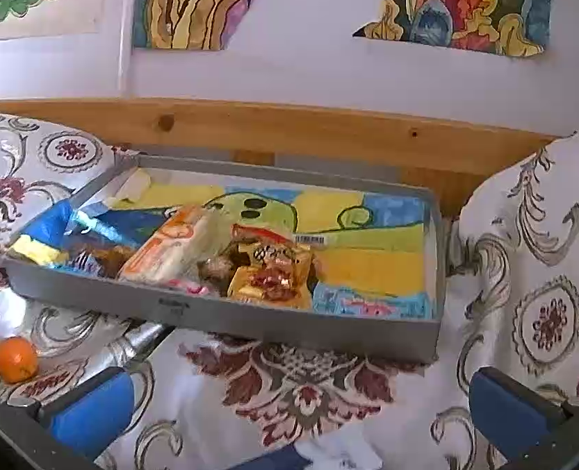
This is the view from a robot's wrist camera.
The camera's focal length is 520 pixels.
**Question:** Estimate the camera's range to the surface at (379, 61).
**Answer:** 59.6 centimetres

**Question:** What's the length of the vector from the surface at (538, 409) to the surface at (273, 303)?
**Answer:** 28.5 centimetres

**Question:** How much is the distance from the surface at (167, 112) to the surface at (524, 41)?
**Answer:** 43.8 centimetres

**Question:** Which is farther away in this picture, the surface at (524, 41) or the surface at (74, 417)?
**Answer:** the surface at (524, 41)

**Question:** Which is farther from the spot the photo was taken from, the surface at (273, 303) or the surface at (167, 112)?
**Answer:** the surface at (167, 112)

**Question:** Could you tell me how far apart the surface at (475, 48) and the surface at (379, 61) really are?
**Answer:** 11.9 centimetres

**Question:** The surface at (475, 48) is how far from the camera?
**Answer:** 56.9 centimetres

